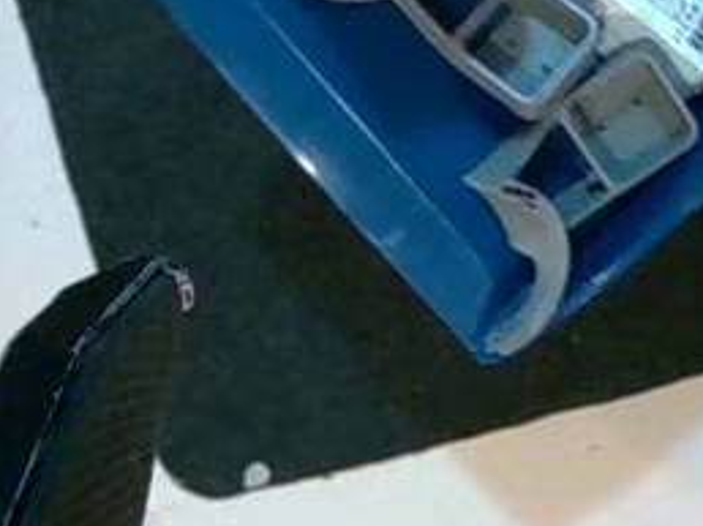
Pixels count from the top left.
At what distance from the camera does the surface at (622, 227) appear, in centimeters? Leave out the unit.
51.8
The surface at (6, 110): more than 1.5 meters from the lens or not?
nope
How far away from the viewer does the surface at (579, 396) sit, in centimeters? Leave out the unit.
69.2
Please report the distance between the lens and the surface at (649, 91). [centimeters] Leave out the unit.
51.8
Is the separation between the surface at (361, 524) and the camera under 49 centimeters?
nope
